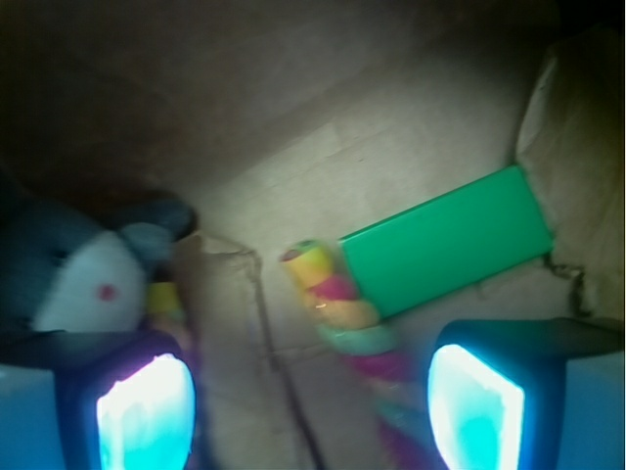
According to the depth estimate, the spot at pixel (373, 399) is 11.1 cm from the camera.
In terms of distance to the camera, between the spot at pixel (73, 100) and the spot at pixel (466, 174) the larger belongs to the spot at pixel (466, 174).
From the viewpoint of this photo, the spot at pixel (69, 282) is 7.4 cm away.
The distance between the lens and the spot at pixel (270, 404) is 11.5 cm.
